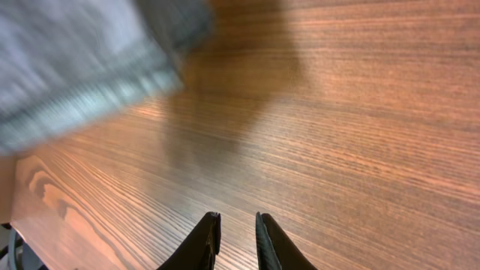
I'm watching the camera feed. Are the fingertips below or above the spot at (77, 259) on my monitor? The fingertips appear above the spot at (77, 259) in the image.
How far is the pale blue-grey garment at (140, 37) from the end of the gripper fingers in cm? The pale blue-grey garment at (140, 37) sits 14.5 cm from the gripper's fingertips.
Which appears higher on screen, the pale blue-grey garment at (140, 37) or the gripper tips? In the camera image, the pale blue-grey garment at (140, 37) appears higher than the gripper tips.
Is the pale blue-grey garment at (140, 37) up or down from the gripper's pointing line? To aim directly at the pale blue-grey garment at (140, 37), the end effector must shift, in its own frame, up.
